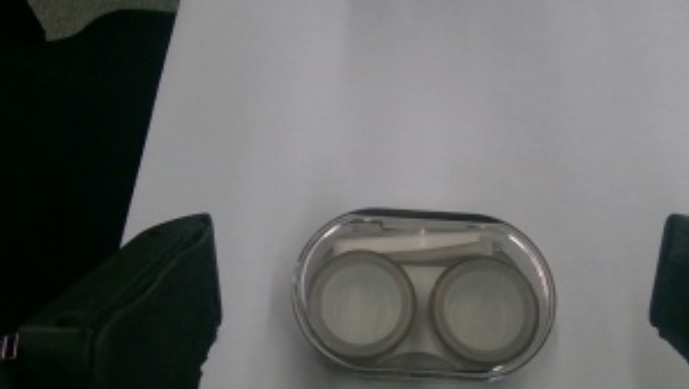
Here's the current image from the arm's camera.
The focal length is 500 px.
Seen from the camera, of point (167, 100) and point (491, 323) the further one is point (167, 100).
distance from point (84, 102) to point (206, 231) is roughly 0.209 m
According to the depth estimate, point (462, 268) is 0.121 m from the camera.
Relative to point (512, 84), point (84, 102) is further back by 0.105 m.
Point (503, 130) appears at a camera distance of 0.153 m.
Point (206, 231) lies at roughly 0.090 m from the camera.
